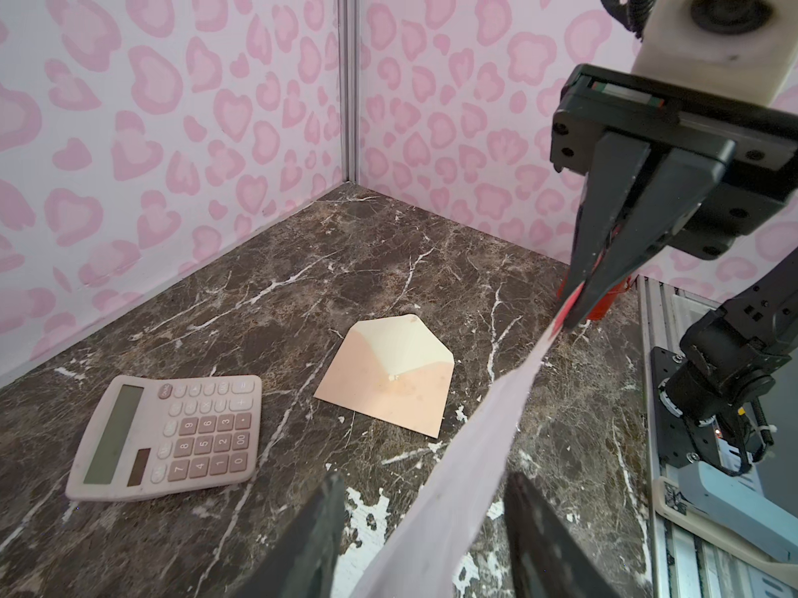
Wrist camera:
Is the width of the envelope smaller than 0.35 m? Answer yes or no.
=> Yes
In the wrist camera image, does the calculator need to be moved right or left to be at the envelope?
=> Right
